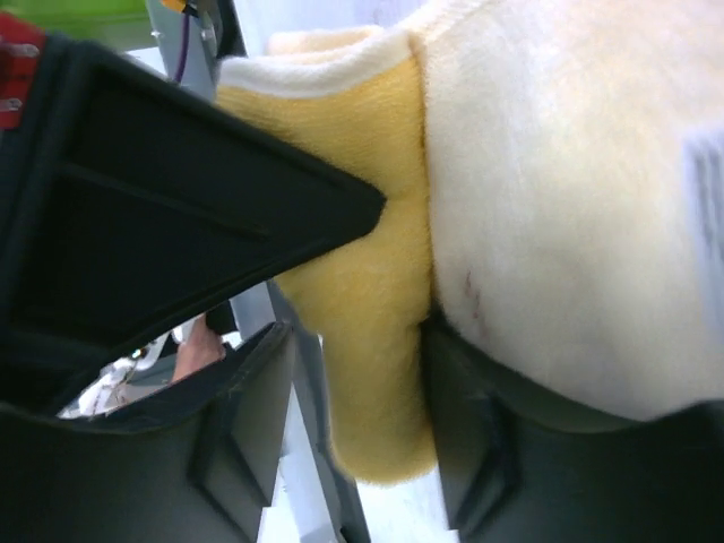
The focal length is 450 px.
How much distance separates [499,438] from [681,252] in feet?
0.14

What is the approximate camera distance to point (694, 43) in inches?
2.42

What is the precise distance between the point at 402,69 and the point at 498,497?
0.09 meters

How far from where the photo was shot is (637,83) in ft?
0.23

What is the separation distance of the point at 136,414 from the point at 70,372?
1.42 inches

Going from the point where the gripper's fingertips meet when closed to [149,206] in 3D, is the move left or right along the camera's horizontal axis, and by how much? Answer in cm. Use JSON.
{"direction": "left", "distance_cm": 4.4}

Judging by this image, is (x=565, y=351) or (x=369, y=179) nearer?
(x=565, y=351)

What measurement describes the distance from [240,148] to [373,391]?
0.08 m

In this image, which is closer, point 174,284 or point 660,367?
point 660,367

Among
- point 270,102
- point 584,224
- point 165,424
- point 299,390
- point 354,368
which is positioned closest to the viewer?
point 165,424

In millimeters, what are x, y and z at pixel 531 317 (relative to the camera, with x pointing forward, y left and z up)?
(106, -41, -11)

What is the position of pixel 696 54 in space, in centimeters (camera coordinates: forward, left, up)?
(6.2, -4.7, 3.0)

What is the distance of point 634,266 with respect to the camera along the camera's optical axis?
0.08m

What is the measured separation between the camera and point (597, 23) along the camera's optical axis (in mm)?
73

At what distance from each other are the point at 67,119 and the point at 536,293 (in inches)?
4.04

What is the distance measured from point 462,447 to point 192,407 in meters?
0.06

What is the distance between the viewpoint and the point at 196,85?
48.3 centimetres

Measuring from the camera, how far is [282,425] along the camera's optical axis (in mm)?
125

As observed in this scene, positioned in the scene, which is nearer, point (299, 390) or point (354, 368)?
point (354, 368)

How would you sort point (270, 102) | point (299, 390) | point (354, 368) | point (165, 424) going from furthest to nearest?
1. point (299, 390)
2. point (354, 368)
3. point (270, 102)
4. point (165, 424)

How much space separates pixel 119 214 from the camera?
0.10 m

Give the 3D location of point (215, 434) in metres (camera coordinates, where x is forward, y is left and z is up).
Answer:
(0.070, 0.023, -0.026)

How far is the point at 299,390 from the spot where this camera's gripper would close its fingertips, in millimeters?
300

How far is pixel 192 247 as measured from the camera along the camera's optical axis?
0.349ft

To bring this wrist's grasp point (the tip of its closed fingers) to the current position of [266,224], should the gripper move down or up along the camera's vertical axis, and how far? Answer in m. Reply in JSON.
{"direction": "up", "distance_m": 0.030}

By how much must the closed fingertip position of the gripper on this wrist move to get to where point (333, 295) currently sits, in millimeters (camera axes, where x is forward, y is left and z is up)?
(-23, 5, 11)

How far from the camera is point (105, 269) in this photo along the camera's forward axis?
0.10 m
